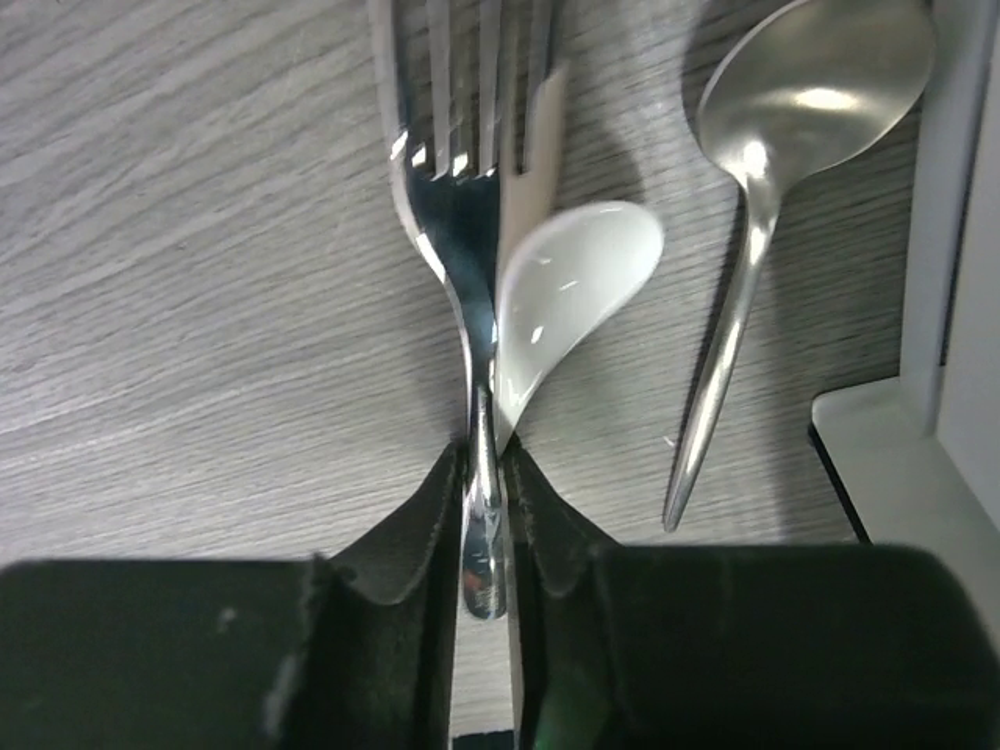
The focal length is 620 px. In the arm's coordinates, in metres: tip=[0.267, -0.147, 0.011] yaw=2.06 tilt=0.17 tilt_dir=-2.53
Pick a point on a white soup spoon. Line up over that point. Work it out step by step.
White soup spoon: at (566, 289)
Where the gripper would land: (487, 453)
Error right in the picture ≈ 0.015 m
Error up in the picture ≈ 0.051 m
Picture right, in the arm's axes = (cos(yaw), sin(yaw)) = (cos(2.06), sin(2.06)) = (-0.470, 0.883)
Picture up, in the arm's axes = (-sin(yaw), cos(yaw)) = (-0.883, -0.470)
Move = error right × picture right + error up × picture up = 0.015 × (-0.470, 0.883) + 0.051 × (-0.883, -0.470) = (-0.052, -0.011) m
Target = tip + move = (0.267, -0.147) + (-0.052, -0.011) = (0.215, -0.158) m
Length of the move = √((-0.052)² + (-0.011)²) = 0.053 m
Lined up before moving (within 0.02 m)? 0.053 ≥ 0.02, so no
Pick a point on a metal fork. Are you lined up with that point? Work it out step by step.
Metal fork: at (466, 235)
Where the gripper would land: (487, 453)
Error right in the picture ≈ -0.003 m
Error up in the picture ≈ 0.060 m
Picture right, in the arm's axes = (cos(yaw), sin(yaw)) = (cos(2.06), sin(2.06)) = (-0.470, 0.883)
Picture up, in the arm's axes = (-sin(yaw), cos(yaw)) = (-0.883, -0.470)
Move = error right × picture right + error up × picture up = -0.003 × (-0.470, 0.883) + 0.060 × (-0.883, -0.470) = (-0.052, -0.031) m
Target = tip + move = (0.267, -0.147) + (-0.052, -0.031) = (0.215, -0.178) m
Length of the move = √((-0.052)² + (-0.031)²) = 0.061 m
Lined up (within 0.02 m)? 0.061 ≥ 0.02, so no
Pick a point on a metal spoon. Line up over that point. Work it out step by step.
Metal spoon: at (782, 125)
Where the gripper would land: (487, 453)
Error right in the picture ≈ 0.044 m
Error up in the picture ≈ 0.082 m
Picture right, in the arm's axes = (cos(yaw), sin(yaw)) = (cos(2.06), sin(2.06)) = (-0.470, 0.883)
Picture up, in the arm's axes = (-sin(yaw), cos(yaw)) = (-0.883, -0.470)
Move = error right × picture right + error up × picture up = 0.044 × (-0.470, 0.883) + 0.082 × (-0.883, -0.470) = (-0.093, 0.000) m
Target = tip + move = (0.267, -0.147) + (-0.093, 0.000) = (0.174, -0.147) m
Length of the move = √((-0.093)² + 0.000²) = 0.093 m
Lined up before moving (within 0.02 m)? 0.093 ≥ 0.02, so no
